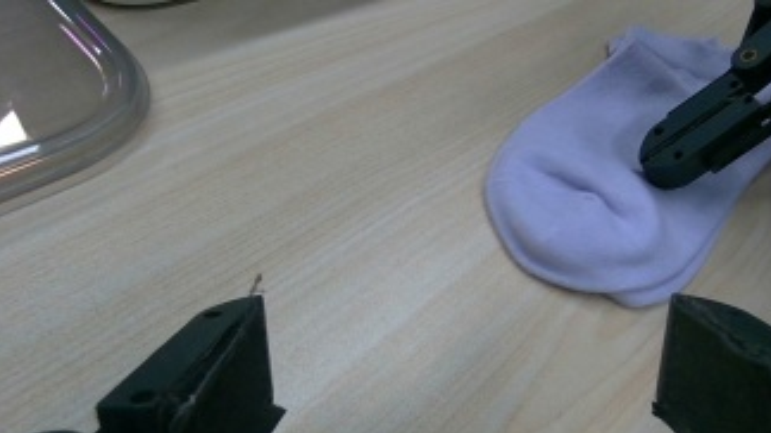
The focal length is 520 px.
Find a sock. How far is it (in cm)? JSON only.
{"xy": [612, 236], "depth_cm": 17.2}
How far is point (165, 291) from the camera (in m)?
0.135
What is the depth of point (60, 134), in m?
0.152
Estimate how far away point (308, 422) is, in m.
0.126
